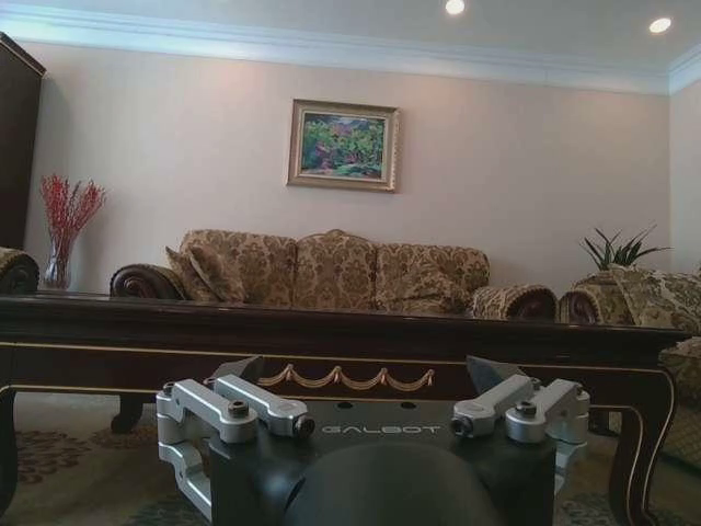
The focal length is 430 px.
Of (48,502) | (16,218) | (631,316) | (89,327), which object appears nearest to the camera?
(89,327)

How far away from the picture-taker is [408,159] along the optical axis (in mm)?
3052

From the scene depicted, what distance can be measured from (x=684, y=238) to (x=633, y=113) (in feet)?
3.298

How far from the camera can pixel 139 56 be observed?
2.979m

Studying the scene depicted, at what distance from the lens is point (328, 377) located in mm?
932

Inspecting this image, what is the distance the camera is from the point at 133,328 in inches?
35.65

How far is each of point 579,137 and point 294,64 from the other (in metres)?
2.173

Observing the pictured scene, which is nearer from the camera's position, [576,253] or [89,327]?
[89,327]

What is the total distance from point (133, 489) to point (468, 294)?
6.544ft

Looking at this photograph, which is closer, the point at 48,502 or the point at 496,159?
the point at 48,502

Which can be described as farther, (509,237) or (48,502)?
(509,237)

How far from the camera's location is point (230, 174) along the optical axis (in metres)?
2.953

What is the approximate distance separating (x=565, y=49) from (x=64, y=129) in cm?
358.3

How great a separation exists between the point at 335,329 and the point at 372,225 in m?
2.122

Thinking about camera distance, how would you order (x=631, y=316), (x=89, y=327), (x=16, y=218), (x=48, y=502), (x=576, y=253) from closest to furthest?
(x=89, y=327) < (x=48, y=502) < (x=631, y=316) < (x=16, y=218) < (x=576, y=253)

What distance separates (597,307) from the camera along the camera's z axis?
181.5cm

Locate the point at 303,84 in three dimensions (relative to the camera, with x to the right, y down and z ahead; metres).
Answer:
(-0.292, -1.301, 3.046)

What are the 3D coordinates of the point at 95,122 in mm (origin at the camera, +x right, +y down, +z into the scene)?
(-1711, -996, 2914)

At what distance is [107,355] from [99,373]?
0.133 feet

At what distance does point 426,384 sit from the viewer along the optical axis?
947 mm

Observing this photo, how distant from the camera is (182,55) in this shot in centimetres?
300.2

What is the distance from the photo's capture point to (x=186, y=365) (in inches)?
35.96

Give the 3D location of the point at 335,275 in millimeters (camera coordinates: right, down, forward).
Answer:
(-57, 54, 2642)
